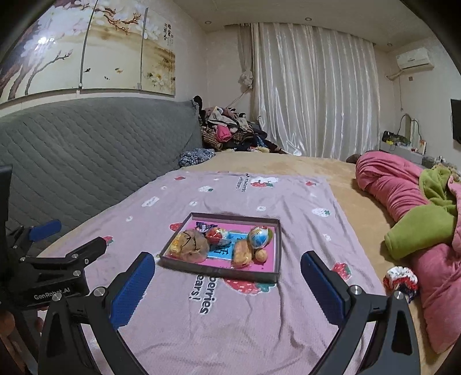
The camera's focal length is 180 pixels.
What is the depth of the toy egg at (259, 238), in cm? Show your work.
Actual size ≈ 5.6 cm
Endpoints: (259, 226), (259, 248)
Size in pixels = 248 − 226 = 22 px
Depth = focal length × actual size / size in pixels = 180 × 5.6 / 22 = 45.8 cm
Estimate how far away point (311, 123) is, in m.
2.257
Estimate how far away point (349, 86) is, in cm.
184.4
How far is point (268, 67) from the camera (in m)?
2.028
